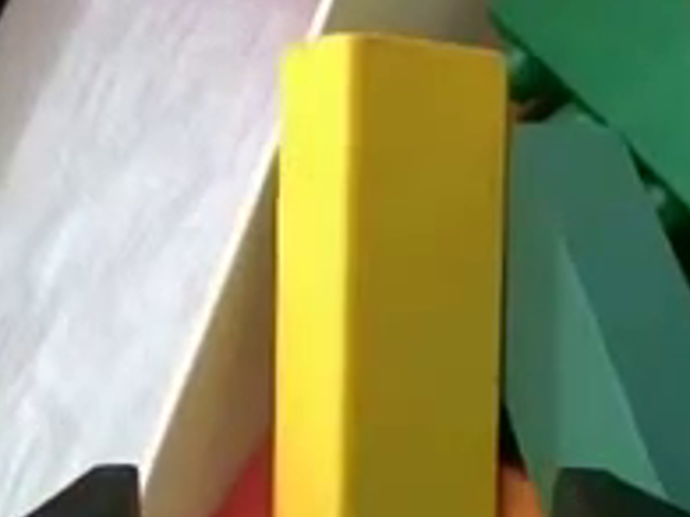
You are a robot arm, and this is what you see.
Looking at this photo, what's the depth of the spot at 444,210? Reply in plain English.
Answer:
It's 14.2 centimeters away.
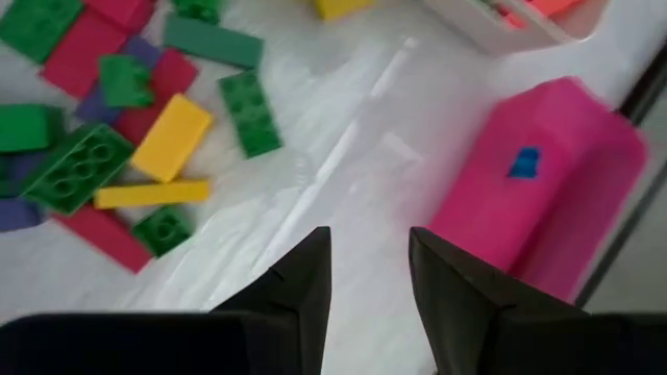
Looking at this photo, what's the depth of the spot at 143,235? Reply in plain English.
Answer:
It's 25.5 centimeters away.
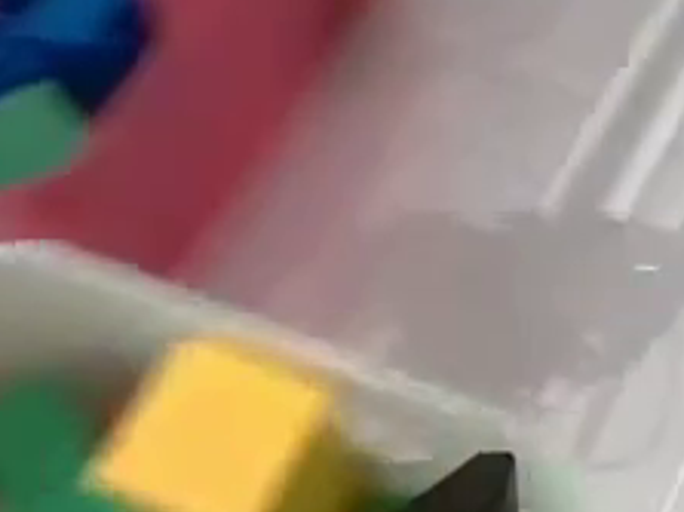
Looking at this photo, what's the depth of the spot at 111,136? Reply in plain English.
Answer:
It's 24.6 centimeters away.
